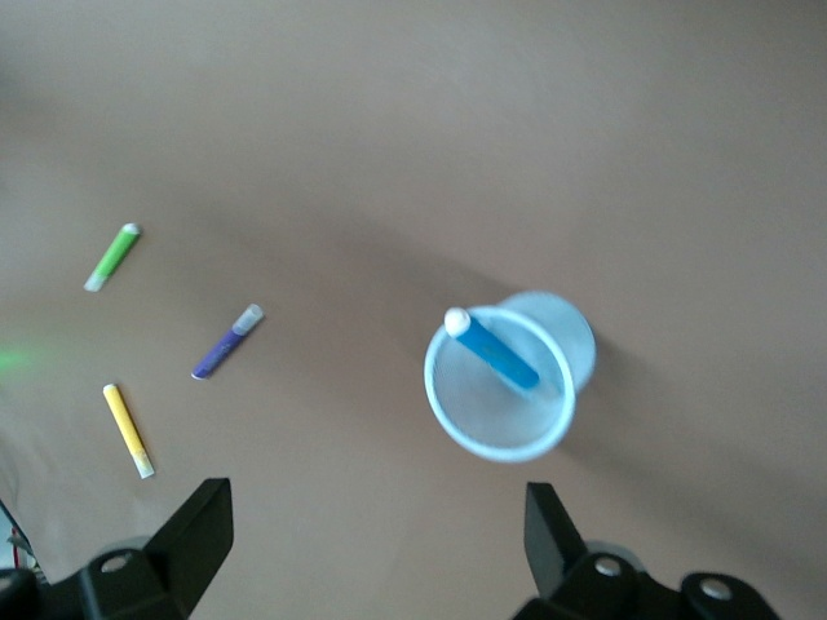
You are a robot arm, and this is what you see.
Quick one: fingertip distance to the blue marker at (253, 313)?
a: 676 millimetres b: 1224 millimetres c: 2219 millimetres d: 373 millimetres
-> d
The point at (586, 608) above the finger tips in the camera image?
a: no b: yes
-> a
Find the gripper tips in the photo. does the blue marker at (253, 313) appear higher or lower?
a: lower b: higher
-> b
